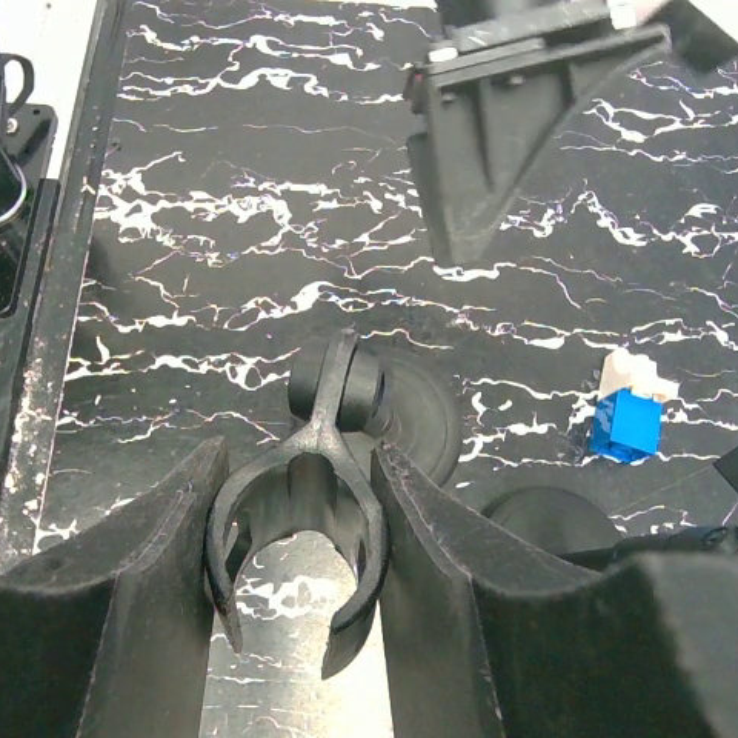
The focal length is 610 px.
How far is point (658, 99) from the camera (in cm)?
54.8
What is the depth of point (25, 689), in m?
0.05
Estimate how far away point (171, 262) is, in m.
0.47
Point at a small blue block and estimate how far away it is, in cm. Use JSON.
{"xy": [628, 418], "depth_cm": 41.1}
